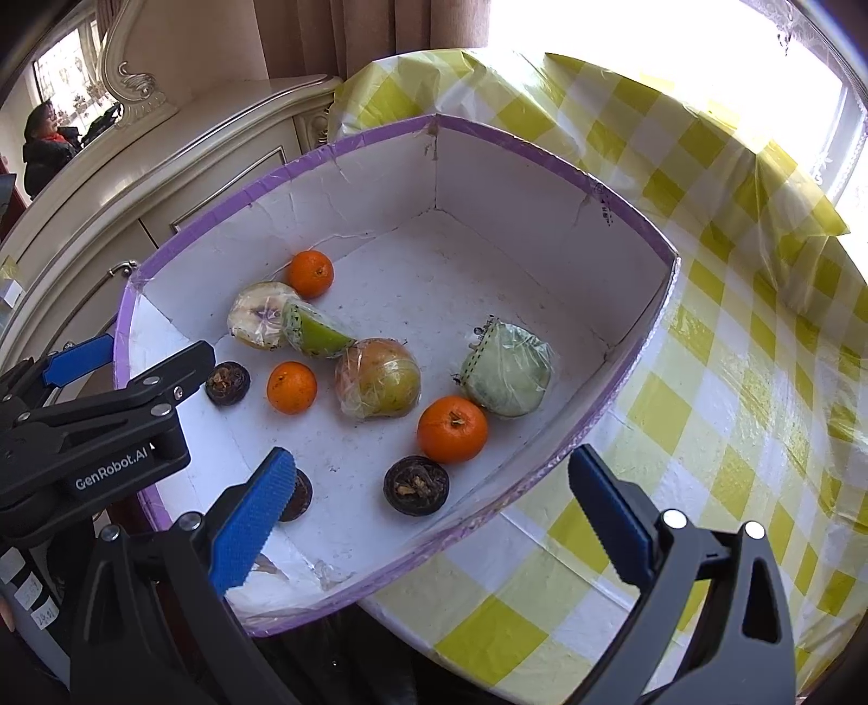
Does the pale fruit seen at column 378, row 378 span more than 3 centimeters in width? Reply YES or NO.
YES.

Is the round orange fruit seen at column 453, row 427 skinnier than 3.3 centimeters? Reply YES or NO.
NO.

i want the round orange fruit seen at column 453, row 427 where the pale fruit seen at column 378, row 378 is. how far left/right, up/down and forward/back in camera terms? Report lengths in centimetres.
left 4.9, up 2.8, forward 2.1

